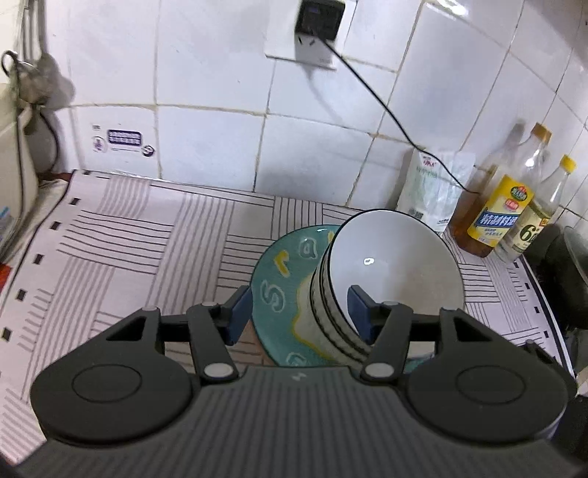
- How far from the camera would you say point [311, 152] is?
- 14.5 inches
- Point [301, 220] or point [289, 89], which one's closer?
- point [289, 89]
- depth of point [400, 366]
- 2.4 inches
